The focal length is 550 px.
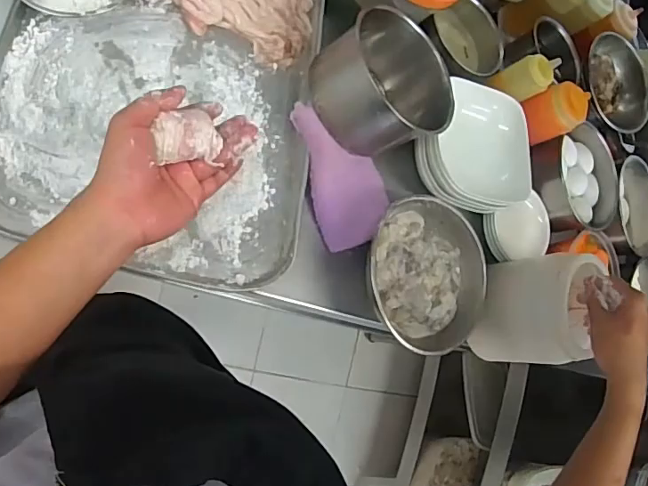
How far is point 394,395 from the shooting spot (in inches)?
65.89

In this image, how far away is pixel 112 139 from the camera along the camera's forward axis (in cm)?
37.7

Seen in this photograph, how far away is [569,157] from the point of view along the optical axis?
781mm

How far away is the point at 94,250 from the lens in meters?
0.362

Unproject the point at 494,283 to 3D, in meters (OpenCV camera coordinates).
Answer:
(0.215, 0.049, 0.654)

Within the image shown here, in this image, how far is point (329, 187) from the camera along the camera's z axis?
0.631 metres

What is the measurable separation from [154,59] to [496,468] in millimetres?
1092

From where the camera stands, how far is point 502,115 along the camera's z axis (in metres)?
0.678

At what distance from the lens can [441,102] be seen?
25.56 inches

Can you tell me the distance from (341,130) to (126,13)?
0.279 metres

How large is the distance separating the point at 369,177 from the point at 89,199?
36.8cm

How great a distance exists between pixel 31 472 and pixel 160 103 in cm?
28.2

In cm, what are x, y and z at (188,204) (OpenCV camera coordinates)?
(-10.7, -3.0, 42.3)

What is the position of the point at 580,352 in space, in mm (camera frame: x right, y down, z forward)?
(319, 125, 597)

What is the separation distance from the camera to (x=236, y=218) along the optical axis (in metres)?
0.585

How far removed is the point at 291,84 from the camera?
64.2cm
